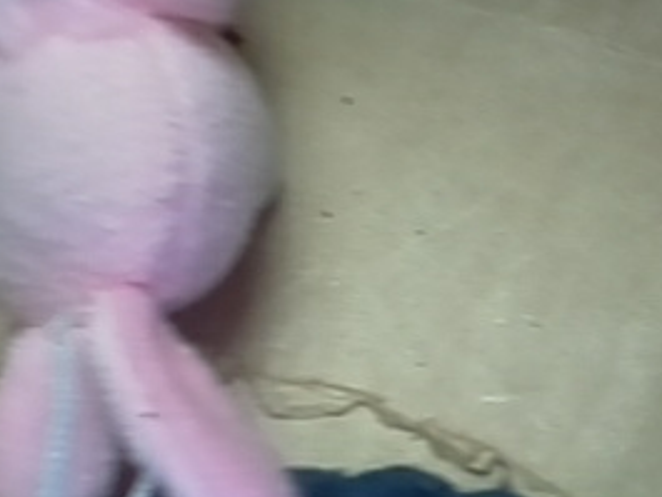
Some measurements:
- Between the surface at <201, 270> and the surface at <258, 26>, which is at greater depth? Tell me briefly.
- The surface at <258, 26> is farther.
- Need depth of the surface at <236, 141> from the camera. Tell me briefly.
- About 3.2 inches from the camera.
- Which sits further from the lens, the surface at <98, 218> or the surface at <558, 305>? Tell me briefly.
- the surface at <558, 305>
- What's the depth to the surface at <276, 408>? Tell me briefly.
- It's roughly 4.0 inches from the lens.
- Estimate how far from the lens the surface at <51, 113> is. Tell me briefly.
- I'd estimate 3.1 inches.
